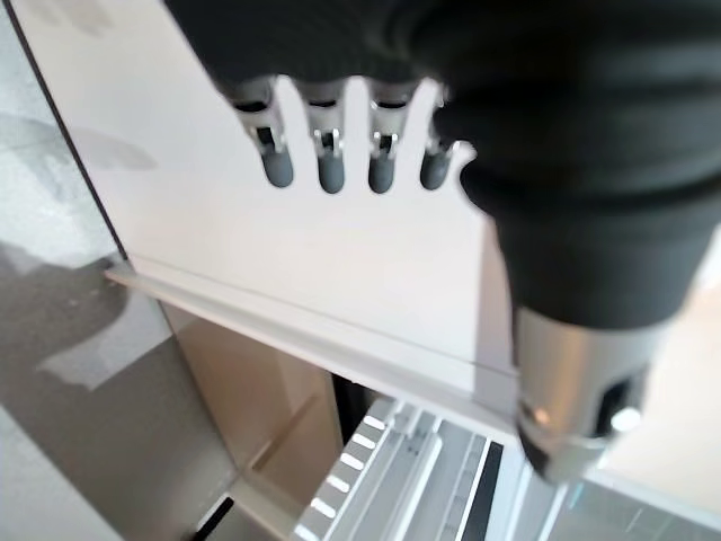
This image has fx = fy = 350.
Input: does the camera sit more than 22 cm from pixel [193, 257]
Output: yes
